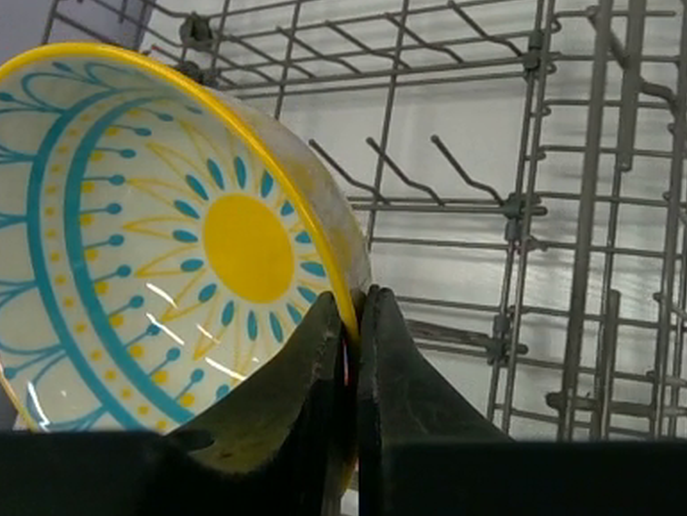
Tell me the depth offset from pixel (309,204) to pixel (561,222). Tell me briefly.
293 millimeters farther.

Tell me the depth offset from pixel (250,120) to pixel (168,400). Tell me briefly.
62 millimeters farther.

Tell me the depth offset from pixel (45,359) to pixel (591,349). Tell me briefly.
208 millimeters farther.

Work out how far pixel (34,424) is from pixel (168,400). Tell me briefly.
Roughly 34 millimeters.

Pixel (34,424) — depth? Tell me briefly.
Roughly 194 millimeters.

